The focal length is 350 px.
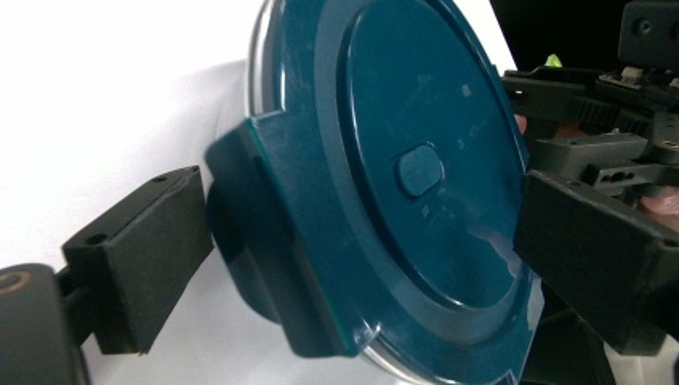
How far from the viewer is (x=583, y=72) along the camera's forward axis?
0.654 ft

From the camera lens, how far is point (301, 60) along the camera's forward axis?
65 millimetres

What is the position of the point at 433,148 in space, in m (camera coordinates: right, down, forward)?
(0.025, -0.012, 0.092)

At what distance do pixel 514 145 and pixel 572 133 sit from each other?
0.227 ft

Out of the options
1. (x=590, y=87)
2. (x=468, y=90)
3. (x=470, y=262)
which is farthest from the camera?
(x=590, y=87)

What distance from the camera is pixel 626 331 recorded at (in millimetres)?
64

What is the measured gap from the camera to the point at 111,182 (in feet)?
0.346

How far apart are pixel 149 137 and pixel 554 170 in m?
0.141

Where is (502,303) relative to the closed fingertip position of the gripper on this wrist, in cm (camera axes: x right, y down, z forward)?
(4.3, 3.4, 0.0)

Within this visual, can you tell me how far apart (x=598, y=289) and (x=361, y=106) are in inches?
2.42

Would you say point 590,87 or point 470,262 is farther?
point 590,87

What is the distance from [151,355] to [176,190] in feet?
0.197

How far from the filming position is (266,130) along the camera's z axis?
0.184 ft

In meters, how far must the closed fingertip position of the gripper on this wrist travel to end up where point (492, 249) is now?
0.045

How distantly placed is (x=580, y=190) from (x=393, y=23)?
62 mm

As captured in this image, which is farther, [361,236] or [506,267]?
[506,267]

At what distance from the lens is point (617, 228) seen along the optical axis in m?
0.066

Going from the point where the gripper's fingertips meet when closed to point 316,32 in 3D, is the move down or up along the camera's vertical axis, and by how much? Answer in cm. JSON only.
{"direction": "up", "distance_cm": 3.4}

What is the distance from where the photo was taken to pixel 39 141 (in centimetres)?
9.6

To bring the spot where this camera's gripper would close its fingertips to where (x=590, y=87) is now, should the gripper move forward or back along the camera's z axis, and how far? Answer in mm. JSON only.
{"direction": "forward", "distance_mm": 81}

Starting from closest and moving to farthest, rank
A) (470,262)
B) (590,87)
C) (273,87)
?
1. (273,87)
2. (470,262)
3. (590,87)

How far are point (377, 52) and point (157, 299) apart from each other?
0.236 feet

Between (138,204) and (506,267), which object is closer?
(138,204)

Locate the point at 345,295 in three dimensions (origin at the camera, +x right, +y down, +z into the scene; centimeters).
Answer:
(0.1, 1.9, 6.6)

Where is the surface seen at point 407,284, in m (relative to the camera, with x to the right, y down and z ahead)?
(0.016, 0.021, 0.081)

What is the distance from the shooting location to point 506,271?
0.119m

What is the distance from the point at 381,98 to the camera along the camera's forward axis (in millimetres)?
81
